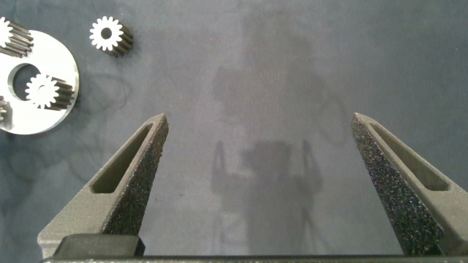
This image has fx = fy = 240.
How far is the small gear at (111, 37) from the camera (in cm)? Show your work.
Physical span: about 4.0 cm
Edges: (104, 51), (119, 22)
Span in pixels = sqrt((119 - 104)^2 + (51 - 22)^2) = 33 px
Depth = focal length * physical span / span in pixels = 240 * 4.0 / 33 = 29.1 cm
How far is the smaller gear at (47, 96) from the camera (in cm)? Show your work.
Physical span: about 3.9 cm
Edges: (44, 108), (53, 77)
Span in pixels = sqrt((53 - 44)^2 + (108 - 77)^2) = 32 px
Depth = focal length * physical span / span in pixels = 240 * 3.9 / 32 = 29.2 cm
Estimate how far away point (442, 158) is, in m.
0.273
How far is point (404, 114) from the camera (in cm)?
27.8
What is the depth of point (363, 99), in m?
0.282
